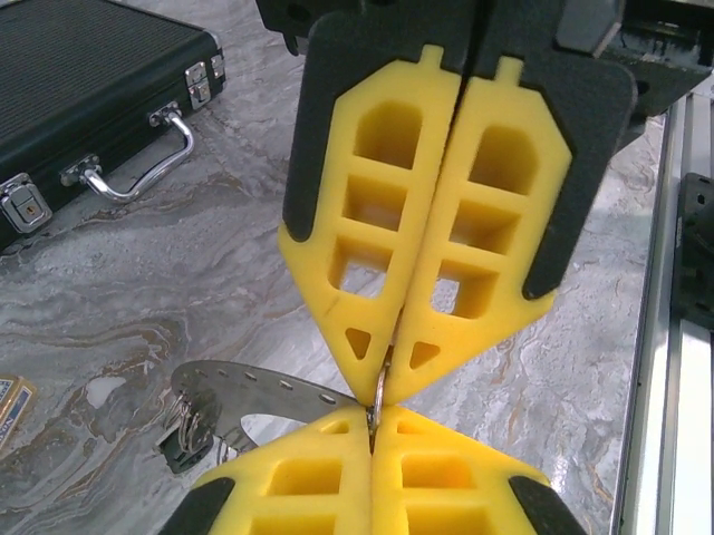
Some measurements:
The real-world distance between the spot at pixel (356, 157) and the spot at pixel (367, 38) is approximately 2.0 cm.
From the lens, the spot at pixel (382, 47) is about 7.3 cm away.
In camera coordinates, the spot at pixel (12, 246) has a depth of 32.0 cm.
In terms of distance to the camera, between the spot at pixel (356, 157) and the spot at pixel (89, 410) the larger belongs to the spot at pixel (89, 410).
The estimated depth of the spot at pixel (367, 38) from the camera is 7.3 cm.
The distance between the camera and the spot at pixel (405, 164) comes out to 8.7 cm.
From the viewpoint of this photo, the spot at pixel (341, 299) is 8.2 cm away.
